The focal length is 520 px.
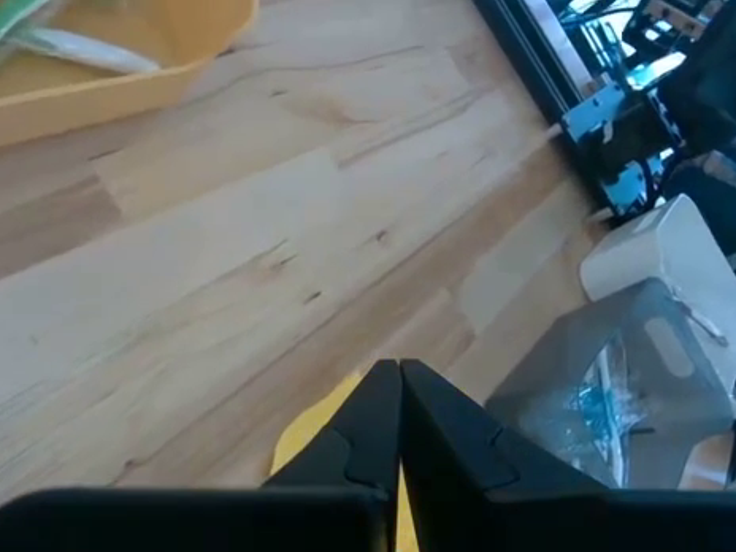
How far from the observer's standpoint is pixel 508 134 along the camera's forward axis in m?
0.517

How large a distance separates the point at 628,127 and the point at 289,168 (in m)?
0.390

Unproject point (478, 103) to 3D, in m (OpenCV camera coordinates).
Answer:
(0.107, -0.167, 0.503)

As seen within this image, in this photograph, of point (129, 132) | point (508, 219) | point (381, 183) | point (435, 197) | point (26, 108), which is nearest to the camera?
point (26, 108)

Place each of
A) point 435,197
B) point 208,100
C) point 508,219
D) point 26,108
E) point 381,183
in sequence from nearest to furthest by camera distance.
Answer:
point 26,108 < point 208,100 < point 381,183 < point 435,197 < point 508,219

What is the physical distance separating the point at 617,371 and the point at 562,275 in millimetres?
113

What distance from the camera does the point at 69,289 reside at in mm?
230

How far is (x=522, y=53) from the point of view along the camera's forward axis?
56.9 centimetres

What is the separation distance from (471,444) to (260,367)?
0.220 metres

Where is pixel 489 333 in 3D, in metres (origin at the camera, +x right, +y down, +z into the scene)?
(0.093, 0.044, 0.395)

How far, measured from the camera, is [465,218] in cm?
42.6

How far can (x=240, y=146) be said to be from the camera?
31.5 centimetres

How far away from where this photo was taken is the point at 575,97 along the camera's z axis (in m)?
0.601

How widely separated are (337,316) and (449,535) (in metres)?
0.247

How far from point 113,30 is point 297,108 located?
120mm

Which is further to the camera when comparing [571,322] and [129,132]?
[571,322]

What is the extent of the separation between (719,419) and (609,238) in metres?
0.198

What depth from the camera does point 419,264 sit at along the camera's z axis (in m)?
0.374

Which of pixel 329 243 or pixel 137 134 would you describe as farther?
pixel 329 243

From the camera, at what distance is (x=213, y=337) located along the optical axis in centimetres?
26.4

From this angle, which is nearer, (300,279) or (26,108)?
(26,108)

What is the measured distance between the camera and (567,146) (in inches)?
22.76

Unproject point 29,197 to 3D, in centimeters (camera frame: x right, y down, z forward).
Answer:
(-15.7, -3.6, 23.3)
